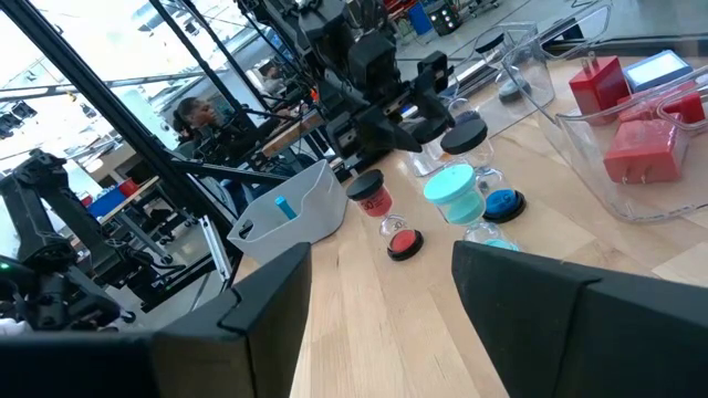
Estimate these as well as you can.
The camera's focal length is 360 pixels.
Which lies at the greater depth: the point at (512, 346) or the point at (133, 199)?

The point at (133, 199)

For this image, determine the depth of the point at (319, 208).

Approx. 56 cm

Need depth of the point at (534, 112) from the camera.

Approx. 51 cm

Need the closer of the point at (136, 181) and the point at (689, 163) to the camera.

The point at (689, 163)

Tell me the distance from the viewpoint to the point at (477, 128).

Approx. 33 cm

